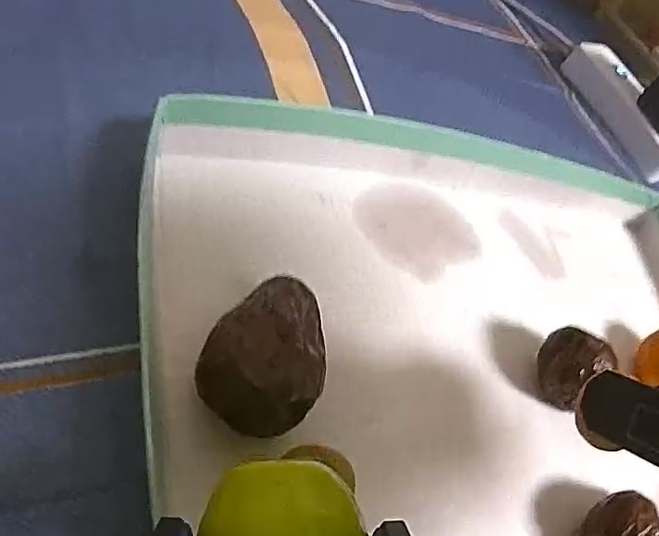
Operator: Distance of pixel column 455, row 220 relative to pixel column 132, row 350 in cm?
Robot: around 15.2cm
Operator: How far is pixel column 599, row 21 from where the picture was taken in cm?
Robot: around 54.8cm
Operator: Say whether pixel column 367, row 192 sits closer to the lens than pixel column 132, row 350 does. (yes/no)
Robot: no
